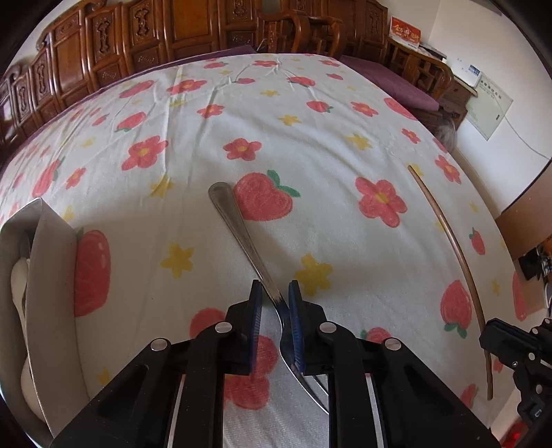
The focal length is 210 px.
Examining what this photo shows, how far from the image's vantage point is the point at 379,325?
12.1cm

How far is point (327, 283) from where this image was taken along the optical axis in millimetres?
134

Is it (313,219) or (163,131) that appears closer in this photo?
(313,219)

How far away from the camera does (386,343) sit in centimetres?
6.7

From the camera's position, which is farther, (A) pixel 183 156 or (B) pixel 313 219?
(A) pixel 183 156

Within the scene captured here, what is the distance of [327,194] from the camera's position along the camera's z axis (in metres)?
0.169

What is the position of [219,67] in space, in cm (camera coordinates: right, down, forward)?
(-11.1, -33.4, 31.4)

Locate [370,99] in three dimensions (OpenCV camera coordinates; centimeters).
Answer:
(16.2, -23.3, 28.4)

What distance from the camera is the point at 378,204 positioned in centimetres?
16.9

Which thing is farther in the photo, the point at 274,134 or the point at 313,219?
the point at 274,134

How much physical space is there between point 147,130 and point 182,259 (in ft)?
0.610

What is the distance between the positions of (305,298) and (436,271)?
12.1 centimetres

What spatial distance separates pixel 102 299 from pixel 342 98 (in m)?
0.381

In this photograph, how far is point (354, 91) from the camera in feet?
0.961

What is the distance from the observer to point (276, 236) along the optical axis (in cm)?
14.7

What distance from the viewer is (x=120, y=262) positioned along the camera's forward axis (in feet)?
0.419

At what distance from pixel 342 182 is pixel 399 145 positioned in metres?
0.127

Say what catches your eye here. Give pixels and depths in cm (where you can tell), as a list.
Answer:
- chopstick [461, 260]
- grey utensil box [51, 275]
- white spoon [20, 286]
- steel fork [241, 237]: 14.5 cm
